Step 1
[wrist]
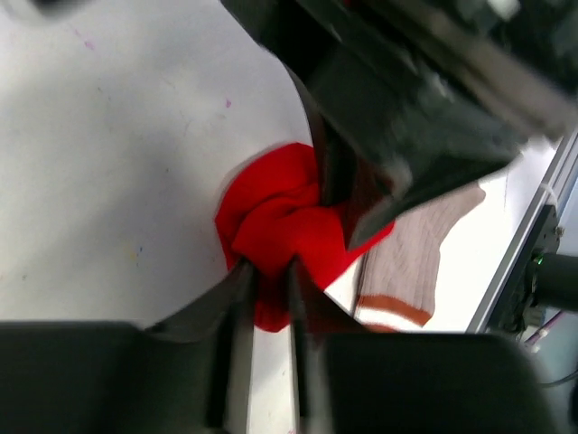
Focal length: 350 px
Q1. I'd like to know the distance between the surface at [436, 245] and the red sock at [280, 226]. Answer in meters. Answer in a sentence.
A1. The distance of the surface at [436, 245] from the red sock at [280, 226] is about 0.159 m.

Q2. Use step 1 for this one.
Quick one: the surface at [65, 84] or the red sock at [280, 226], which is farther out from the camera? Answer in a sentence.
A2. Of the red sock at [280, 226] and the surface at [65, 84], the one with the larger depth is the red sock at [280, 226].

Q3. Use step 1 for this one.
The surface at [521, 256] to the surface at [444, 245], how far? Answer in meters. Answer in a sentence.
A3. A string stretched from the surface at [521, 256] to the surface at [444, 245] would measure 0.173 m.

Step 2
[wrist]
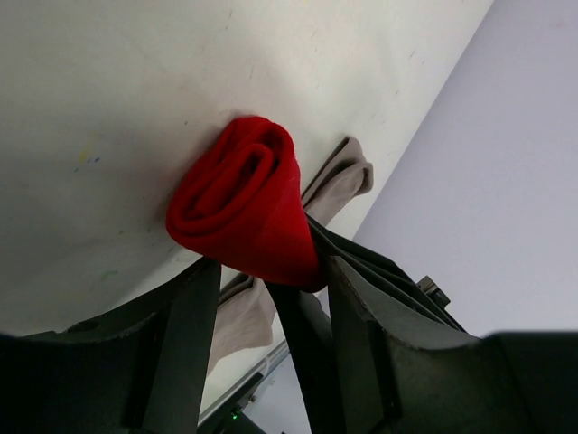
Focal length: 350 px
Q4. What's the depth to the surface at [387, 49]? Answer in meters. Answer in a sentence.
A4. The z-distance from the camera to the surface at [387, 49] is 0.243 m.

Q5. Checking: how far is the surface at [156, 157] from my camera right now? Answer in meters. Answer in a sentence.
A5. By my estimate, the surface at [156, 157] is 0.113 m from the camera.

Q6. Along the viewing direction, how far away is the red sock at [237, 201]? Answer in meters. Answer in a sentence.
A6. The red sock at [237, 201] lies at roughly 0.118 m from the camera.

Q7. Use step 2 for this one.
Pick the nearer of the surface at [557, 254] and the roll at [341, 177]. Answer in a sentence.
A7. Of the surface at [557, 254] and the roll at [341, 177], the shallower in depth is the roll at [341, 177].

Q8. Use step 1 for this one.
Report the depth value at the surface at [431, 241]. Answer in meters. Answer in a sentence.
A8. The camera sees the surface at [431, 241] at a depth of 0.254 m.

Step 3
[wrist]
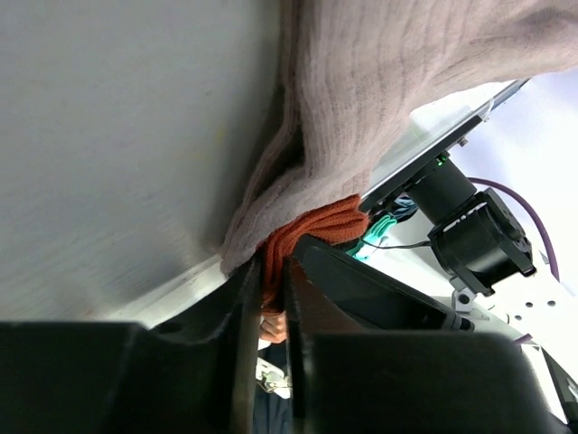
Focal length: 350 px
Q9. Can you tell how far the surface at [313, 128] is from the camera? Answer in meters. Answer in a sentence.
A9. Seen from the camera, the surface at [313, 128] lies at a depth of 0.082 m.

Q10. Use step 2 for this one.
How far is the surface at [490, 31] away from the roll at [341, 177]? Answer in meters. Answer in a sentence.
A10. Taking depth into account, the surface at [490, 31] and the roll at [341, 177] are 0.504 m apart.

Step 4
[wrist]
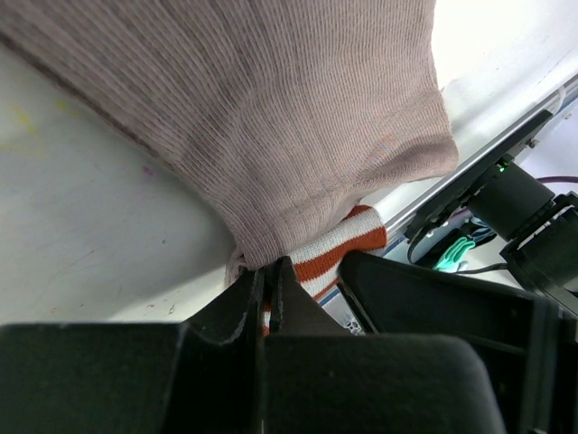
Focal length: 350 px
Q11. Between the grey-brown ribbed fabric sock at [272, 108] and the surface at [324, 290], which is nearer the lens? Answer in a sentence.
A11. Depth-wise, of the surface at [324, 290] and the grey-brown ribbed fabric sock at [272, 108], the nearer is the grey-brown ribbed fabric sock at [272, 108].

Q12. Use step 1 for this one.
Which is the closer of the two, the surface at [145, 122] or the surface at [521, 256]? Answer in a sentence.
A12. Of the surface at [521, 256] and the surface at [145, 122], the one nearer the lens is the surface at [145, 122].

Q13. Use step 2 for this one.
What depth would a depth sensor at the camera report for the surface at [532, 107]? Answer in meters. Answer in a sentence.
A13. The camera's distance to the surface at [532, 107] comes out to 0.549 m.

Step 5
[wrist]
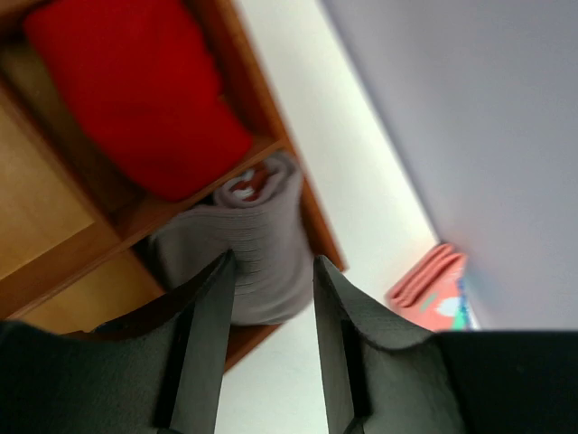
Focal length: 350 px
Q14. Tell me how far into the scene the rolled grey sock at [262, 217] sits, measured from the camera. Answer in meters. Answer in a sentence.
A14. Measured from the camera, the rolled grey sock at [262, 217] is 0.153 m away.

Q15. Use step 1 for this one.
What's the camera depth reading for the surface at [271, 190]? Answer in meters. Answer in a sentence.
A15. Seen from the camera, the surface at [271, 190] lies at a depth of 0.160 m.

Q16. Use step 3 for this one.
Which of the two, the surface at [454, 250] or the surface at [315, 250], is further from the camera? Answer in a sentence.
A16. In terms of distance to the camera, between the surface at [454, 250] and the surface at [315, 250] the larger belongs to the surface at [454, 250].

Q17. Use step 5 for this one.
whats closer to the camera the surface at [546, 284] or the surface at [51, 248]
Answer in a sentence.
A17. For the surface at [546, 284] versus the surface at [51, 248], closer to the camera is the surface at [51, 248].

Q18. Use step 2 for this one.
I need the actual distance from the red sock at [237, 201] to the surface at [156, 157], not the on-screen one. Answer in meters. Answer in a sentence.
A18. A straight line from the red sock at [237, 201] to the surface at [156, 157] would be 0.029 m long.

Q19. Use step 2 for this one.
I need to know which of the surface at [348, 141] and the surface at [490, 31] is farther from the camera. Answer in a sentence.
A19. Out of the surface at [348, 141] and the surface at [490, 31], the one further from the camera is the surface at [490, 31].

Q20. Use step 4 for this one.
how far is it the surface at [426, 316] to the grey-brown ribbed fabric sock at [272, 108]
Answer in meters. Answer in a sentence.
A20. The distance from the surface at [426, 316] to the grey-brown ribbed fabric sock at [272, 108] is 0.114 m.

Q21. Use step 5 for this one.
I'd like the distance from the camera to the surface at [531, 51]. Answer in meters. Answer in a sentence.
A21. The depth of the surface at [531, 51] is 0.156 m.

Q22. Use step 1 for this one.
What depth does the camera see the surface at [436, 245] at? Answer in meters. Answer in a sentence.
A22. By my estimate, the surface at [436, 245] is 0.258 m from the camera.

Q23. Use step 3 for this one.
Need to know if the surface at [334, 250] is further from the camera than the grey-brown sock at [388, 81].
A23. Yep

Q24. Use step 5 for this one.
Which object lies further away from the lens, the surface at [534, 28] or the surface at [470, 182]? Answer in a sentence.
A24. From the camera's viewpoint, the farther of the surface at [534, 28] and the surface at [470, 182] is the surface at [470, 182].

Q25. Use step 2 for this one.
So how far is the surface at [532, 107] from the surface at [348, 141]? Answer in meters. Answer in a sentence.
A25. Measured in 3D, the distance from the surface at [532, 107] to the surface at [348, 141] is 0.445 m.

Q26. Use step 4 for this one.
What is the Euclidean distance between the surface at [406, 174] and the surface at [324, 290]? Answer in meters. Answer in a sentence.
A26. distance from the surface at [406, 174] to the surface at [324, 290] is roughly 0.063 m

